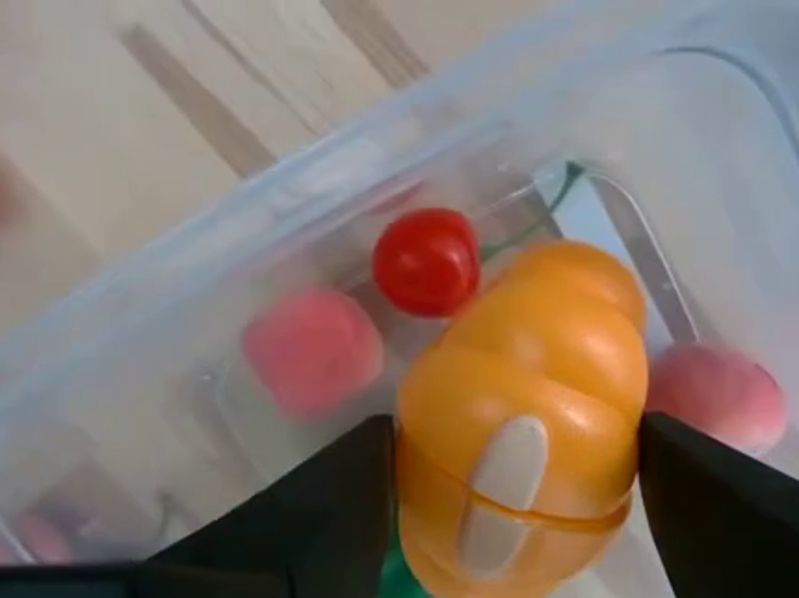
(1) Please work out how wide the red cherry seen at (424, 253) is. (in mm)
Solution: 24
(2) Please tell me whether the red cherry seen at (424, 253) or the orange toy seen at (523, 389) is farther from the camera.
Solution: red cherry
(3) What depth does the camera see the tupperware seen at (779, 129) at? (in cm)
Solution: 14.5
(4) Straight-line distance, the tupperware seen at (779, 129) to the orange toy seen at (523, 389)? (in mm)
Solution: 105
